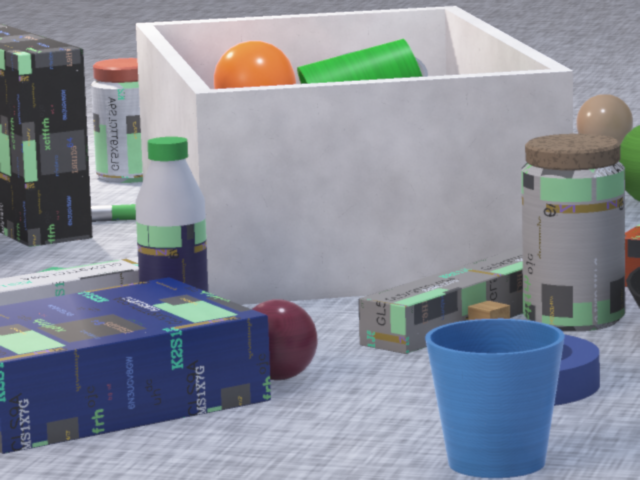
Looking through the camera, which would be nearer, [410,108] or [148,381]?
[148,381]

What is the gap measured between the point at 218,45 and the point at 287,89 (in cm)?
38.7

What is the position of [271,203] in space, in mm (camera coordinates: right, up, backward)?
(-38, 28, -2069)

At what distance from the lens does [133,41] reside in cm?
347.9

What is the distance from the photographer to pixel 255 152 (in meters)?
2.06

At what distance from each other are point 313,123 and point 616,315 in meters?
0.28

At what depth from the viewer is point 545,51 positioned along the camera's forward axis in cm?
329.2

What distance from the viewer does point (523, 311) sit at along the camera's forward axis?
6.563 feet

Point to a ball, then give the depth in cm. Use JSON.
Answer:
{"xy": [605, 117], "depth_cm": 261.9}

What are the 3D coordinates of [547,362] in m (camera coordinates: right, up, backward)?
(0.139, -0.075, -1.621)

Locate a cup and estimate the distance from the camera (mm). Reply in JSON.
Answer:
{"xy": [495, 393], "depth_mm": 1614}

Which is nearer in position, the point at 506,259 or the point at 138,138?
the point at 506,259

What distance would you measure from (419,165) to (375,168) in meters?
0.04

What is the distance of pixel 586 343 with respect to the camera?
184.7 cm

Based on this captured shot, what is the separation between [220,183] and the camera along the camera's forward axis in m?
2.06

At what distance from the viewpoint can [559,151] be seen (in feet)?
6.37

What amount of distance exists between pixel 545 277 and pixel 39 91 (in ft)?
1.77

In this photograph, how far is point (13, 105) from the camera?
229.2 cm

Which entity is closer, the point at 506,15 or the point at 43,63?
the point at 43,63
